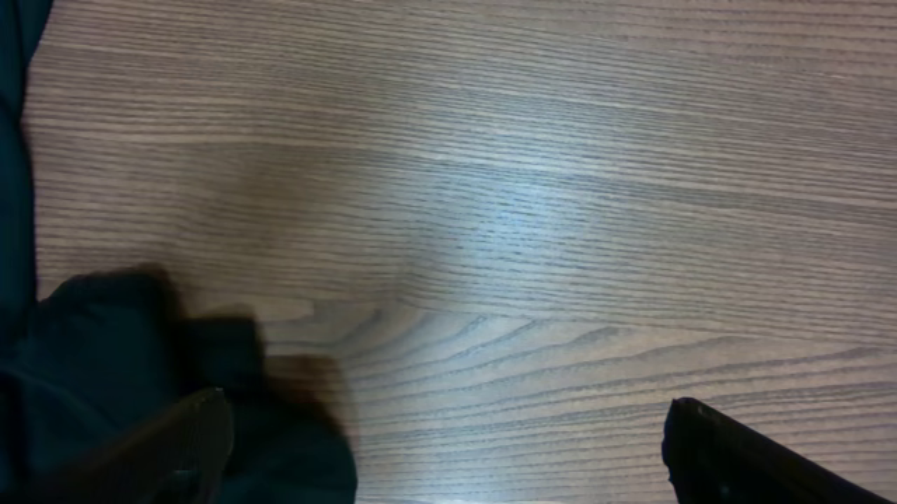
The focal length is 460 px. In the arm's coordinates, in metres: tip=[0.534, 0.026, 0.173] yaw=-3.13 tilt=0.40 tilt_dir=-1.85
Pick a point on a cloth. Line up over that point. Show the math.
Cloth: at (104, 356)
Going straight down, the gripper lands at: (412, 286)
Offset right in the image: about -0.155 m
Offset up in the image: about -0.030 m
Image right, in the arm's axes = (cos(yaw), sin(yaw)) = (cos(-3.13), sin(-3.13)) = (-1.000, -0.012)
Image up, in the arm's axes = (-sin(yaw), cos(yaw)) = (0.012, -1.000)
Move = offset right * image right + offset up * image up = -0.155 * (-1.000, -0.012) + (-0.030) * (0.012, -1.000) = (0.155, 0.032) m
Target = tip + move = (0.534, 0.026) + (0.155, 0.032) = (0.689, 0.058) m
Length of the move = sqrt(0.155^2 + 0.032^2) = 0.158 m
Lined up before the move (within 0.02 m)? 0.158 >= 0.02, so no
